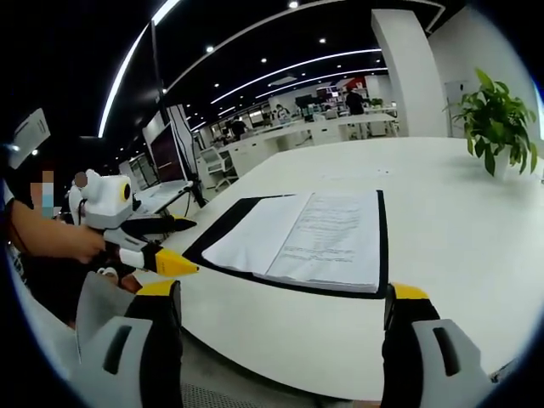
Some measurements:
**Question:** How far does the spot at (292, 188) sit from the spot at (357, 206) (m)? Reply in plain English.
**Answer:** A string stretched from the spot at (357, 206) to the spot at (292, 188) would measure 0.271 metres.

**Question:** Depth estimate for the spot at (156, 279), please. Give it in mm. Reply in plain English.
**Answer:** The camera sees the spot at (156, 279) at a depth of 368 millimetres.

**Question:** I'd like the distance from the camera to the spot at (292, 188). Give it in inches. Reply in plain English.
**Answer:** The camera is separated from the spot at (292, 188) by 23.9 inches.

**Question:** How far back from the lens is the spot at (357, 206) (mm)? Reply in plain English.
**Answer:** Seen from the camera, the spot at (357, 206) lies at a depth of 381 millimetres.

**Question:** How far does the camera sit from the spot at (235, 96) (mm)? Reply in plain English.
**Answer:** Measured from the camera, the spot at (235, 96) is 5197 millimetres away.

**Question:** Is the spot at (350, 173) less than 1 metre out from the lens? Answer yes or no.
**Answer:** yes

